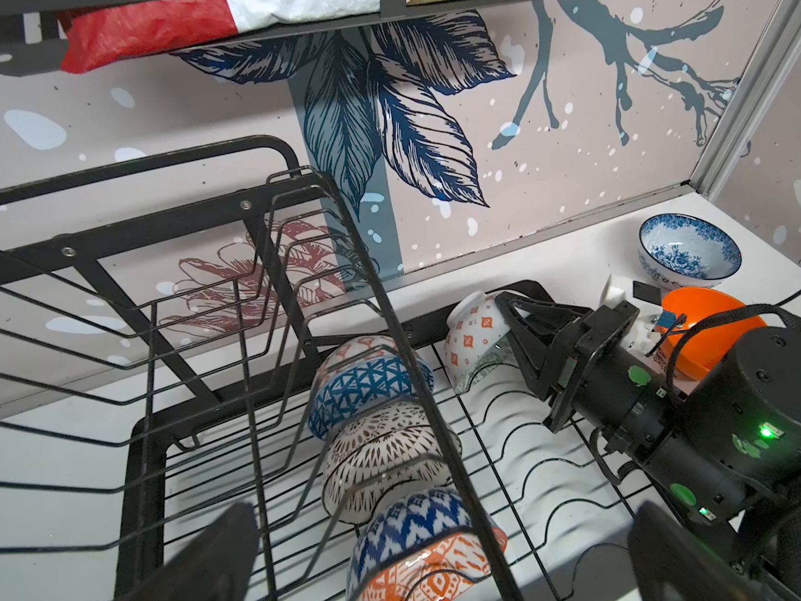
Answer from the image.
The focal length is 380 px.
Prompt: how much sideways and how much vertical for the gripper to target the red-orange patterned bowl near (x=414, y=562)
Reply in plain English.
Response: 15 millimetres left and 144 millimetres down to line up with the red-orange patterned bowl near (x=414, y=562).

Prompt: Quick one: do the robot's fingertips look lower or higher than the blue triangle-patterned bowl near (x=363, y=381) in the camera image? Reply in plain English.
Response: In the camera image, the robot's fingertips appear lower than the blue triangle-patterned bowl near (x=363, y=381).

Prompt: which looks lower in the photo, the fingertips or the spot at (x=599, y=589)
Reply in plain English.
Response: In the photo, the spot at (x=599, y=589) appears lower than the fingertips.

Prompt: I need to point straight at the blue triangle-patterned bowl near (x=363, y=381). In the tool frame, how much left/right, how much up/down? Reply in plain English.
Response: The in-plane displacement from the gripper axis to the blue triangle-patterned bowl near (x=363, y=381) amounts to 61 millimetres left and 105 millimetres down.

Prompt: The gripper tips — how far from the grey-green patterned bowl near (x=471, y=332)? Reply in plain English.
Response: The grey-green patterned bowl near (x=471, y=332) is 249 millimetres away.

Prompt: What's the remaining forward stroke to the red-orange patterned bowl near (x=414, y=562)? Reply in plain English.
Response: Around 75 millimetres to go.

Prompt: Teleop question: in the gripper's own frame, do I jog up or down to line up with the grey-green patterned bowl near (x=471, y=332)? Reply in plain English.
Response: In the gripper's own frame, pointing straight at the grey-green patterned bowl near (x=471, y=332) requires the gripper to move down.

